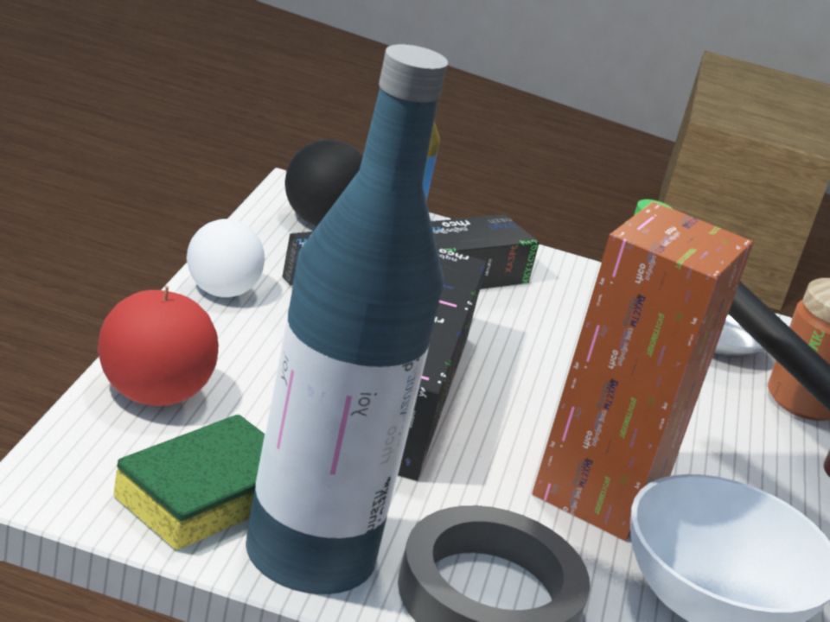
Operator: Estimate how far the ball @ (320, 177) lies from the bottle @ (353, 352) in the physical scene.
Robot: 449 millimeters
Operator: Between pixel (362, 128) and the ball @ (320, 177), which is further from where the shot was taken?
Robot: pixel (362, 128)
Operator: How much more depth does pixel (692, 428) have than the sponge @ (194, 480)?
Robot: 216 millimeters
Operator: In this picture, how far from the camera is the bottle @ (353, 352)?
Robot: 710 millimeters
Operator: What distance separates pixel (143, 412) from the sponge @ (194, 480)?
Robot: 111 millimeters
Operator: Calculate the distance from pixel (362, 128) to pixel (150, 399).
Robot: 2783 millimeters
